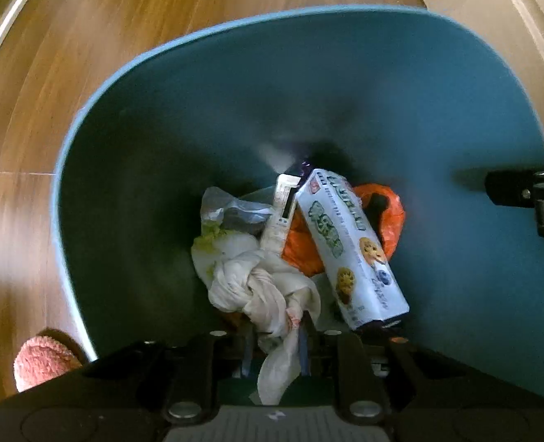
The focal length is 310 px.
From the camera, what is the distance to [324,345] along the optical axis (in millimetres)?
99

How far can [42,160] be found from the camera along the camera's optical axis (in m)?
0.336

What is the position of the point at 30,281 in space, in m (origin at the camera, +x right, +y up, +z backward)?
(-0.325, -0.073, -0.314)

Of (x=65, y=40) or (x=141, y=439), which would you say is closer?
(x=141, y=439)

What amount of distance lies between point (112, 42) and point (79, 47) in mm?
64

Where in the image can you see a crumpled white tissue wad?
[254,288]

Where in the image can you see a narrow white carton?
[278,217]

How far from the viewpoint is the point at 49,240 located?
1.064 feet

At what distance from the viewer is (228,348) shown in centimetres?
9.9

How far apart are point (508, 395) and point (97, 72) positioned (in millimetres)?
504

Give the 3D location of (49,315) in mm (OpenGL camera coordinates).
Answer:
(-289, -115, -308)

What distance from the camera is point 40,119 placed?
34.2cm

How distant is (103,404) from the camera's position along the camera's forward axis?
5.3cm

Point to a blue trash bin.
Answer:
[361, 74]

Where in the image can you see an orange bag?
[385,214]

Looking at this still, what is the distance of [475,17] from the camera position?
36.1 centimetres

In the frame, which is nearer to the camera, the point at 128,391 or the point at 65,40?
the point at 128,391

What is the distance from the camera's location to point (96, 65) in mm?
355

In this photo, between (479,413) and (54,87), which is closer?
(479,413)

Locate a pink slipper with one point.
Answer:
(42, 361)

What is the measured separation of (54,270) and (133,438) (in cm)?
37.2

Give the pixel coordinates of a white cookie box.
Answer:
(350, 246)

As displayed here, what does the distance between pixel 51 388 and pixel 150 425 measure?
0.031 m
